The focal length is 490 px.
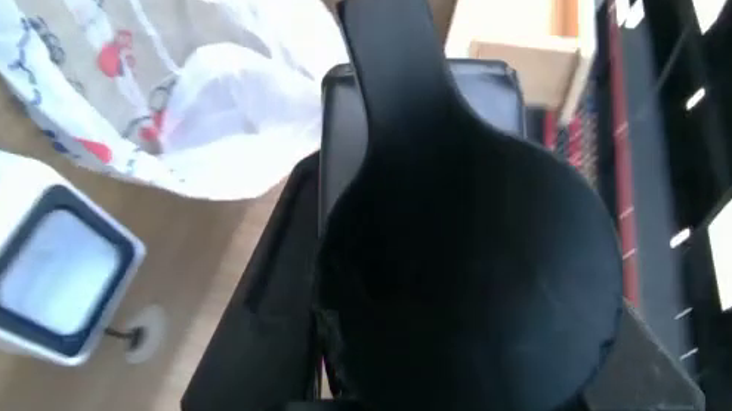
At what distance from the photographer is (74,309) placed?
31.4cm

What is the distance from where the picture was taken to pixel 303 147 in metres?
0.499

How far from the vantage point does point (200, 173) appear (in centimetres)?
43.7

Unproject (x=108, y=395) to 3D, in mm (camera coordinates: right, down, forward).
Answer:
(-249, 184, 469)

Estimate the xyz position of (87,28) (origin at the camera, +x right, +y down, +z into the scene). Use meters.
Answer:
(-0.211, -0.135, 0.360)

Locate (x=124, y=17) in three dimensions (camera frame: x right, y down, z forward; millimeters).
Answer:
(-200, -157, 393)

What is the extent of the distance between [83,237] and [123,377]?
0.237 m

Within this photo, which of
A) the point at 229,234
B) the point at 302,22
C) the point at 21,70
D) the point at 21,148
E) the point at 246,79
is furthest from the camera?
the point at 229,234

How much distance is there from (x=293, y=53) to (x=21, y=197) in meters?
0.240

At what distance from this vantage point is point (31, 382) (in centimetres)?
37.7

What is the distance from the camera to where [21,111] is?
31.9cm

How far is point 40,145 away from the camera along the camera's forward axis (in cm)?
33.8

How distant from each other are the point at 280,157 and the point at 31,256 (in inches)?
9.69

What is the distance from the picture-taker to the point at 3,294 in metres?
0.267

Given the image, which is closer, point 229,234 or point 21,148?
point 21,148

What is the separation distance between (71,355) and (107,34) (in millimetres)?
244

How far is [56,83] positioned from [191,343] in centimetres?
35.0

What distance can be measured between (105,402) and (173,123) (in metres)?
0.279

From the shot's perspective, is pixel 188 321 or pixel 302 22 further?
pixel 188 321

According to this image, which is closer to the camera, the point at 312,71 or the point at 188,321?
the point at 312,71

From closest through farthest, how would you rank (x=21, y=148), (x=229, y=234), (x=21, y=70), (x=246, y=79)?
(x=21, y=70) → (x=21, y=148) → (x=246, y=79) → (x=229, y=234)

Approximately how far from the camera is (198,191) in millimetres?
408

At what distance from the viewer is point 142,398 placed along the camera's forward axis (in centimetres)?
51.4
